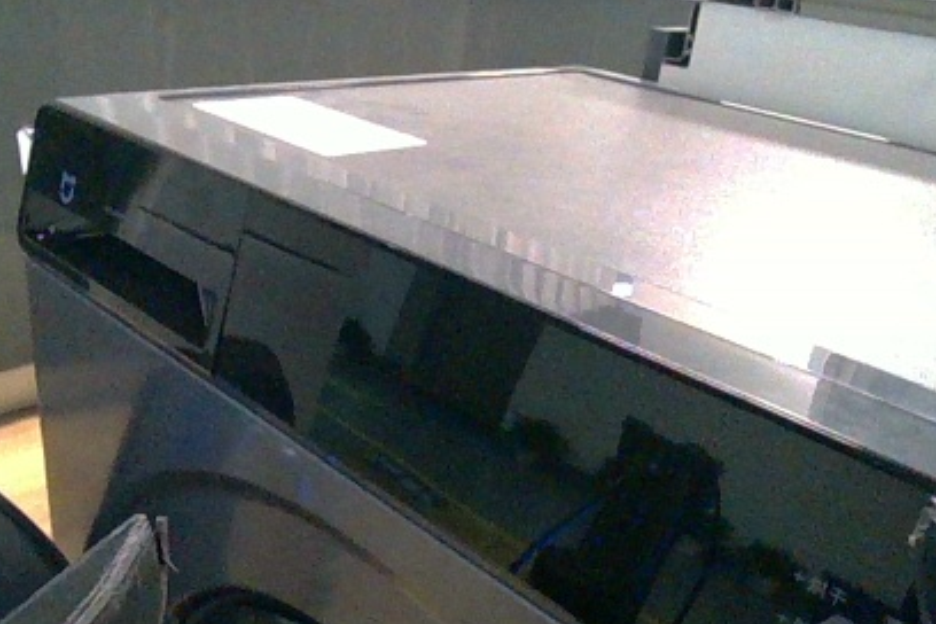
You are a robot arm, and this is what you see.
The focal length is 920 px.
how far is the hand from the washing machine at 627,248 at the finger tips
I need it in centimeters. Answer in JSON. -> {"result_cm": 28.6}
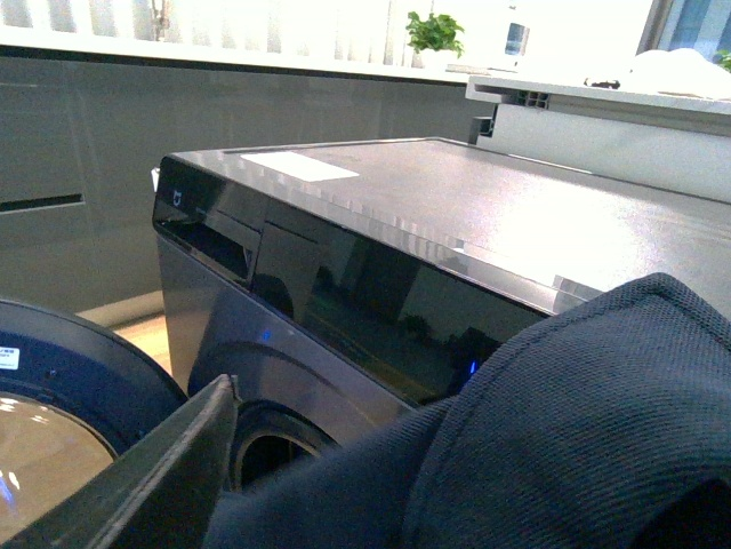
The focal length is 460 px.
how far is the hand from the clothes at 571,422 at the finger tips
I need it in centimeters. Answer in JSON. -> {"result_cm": 3.8}
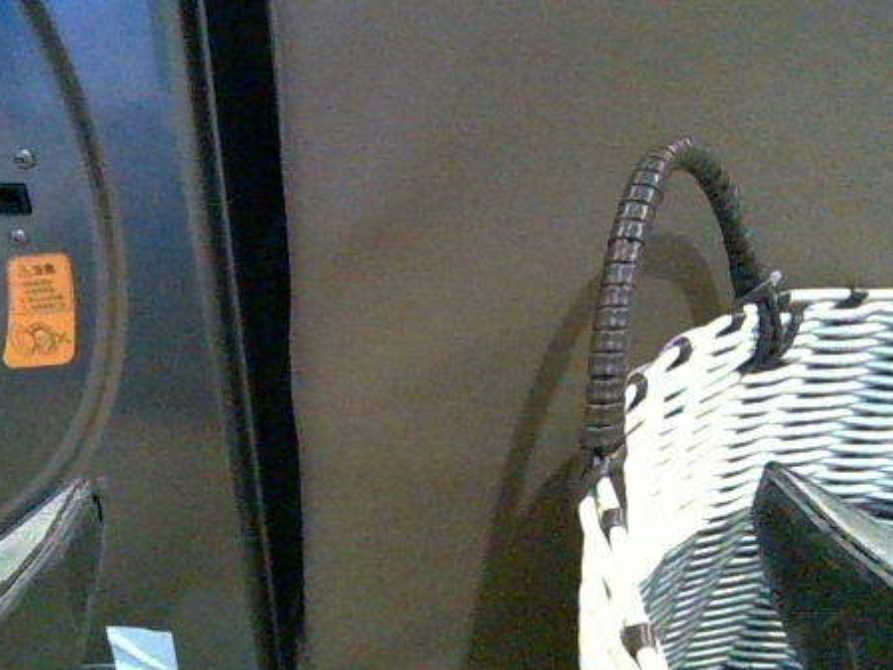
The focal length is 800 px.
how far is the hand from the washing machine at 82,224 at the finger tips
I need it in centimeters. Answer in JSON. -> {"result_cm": 28.9}
